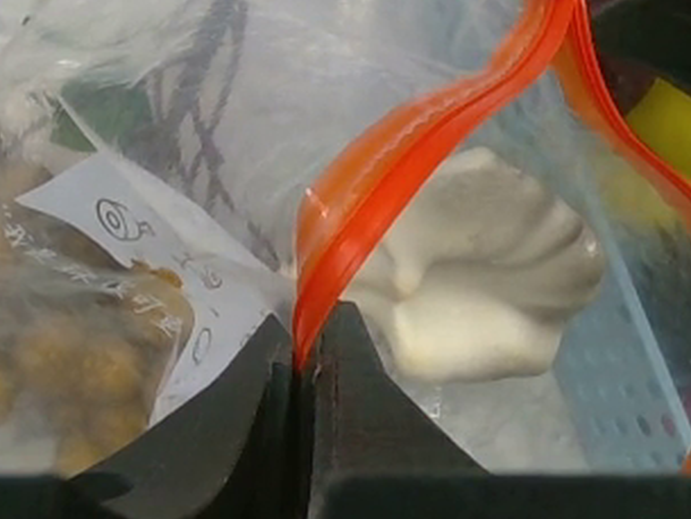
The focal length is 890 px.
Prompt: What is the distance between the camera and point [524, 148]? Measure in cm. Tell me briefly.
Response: Maybe 23.9 centimeters.

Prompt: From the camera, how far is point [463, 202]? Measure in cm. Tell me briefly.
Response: 24.4 centimeters, roughly.

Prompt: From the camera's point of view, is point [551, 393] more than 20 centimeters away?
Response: Yes.

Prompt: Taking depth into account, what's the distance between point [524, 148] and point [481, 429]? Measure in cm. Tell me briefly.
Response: I'd say 17.7 centimeters.

